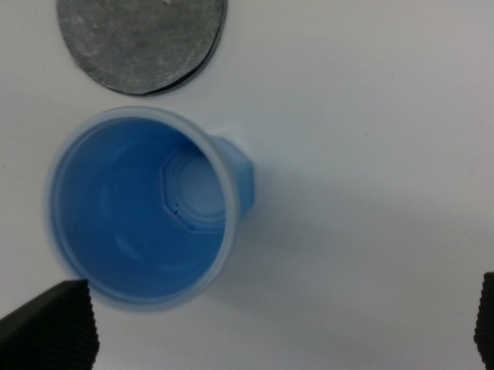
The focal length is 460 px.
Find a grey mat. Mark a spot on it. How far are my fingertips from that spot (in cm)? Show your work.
Where the fingertips would meet: pixel (294, 312), depth ≈ 11.9 cm
Grey mat: pixel (141, 44), depth ≈ 23.2 cm
Forward = object depth - fingertip depth = 23.2 - 11.9 = 11.3 cm
Right of the fingertips ≈ -6.9 cm
Down from the fingertips ≈ -10.3 cm
Distance = √(forward² + right² + down²) = √(11.3² + (-6.9)² + (-10.3)²) = 16.8 cm
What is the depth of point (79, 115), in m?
0.244
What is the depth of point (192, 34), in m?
0.227
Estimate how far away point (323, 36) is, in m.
0.218
